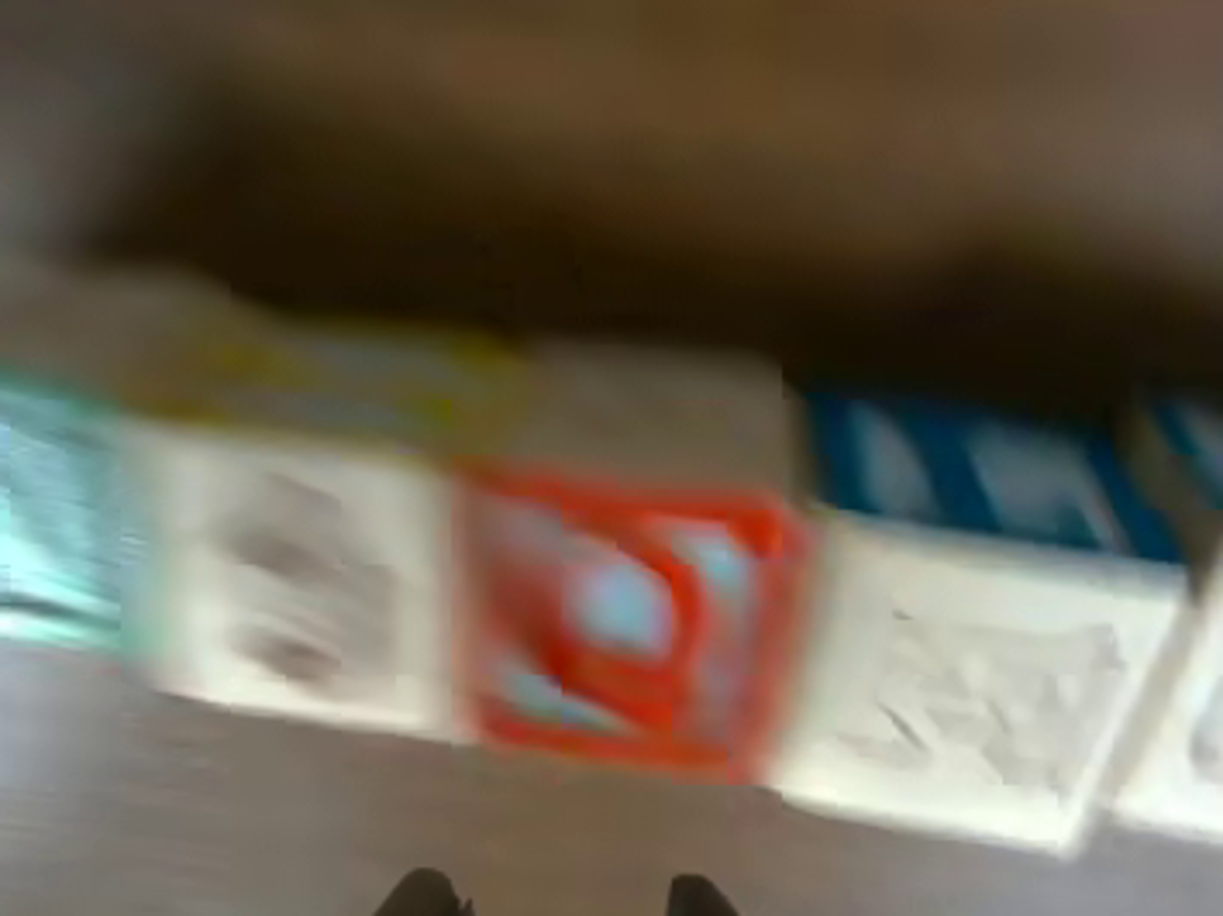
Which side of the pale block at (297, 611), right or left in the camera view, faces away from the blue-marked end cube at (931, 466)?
left

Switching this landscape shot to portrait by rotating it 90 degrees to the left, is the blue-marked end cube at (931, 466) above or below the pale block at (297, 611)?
above

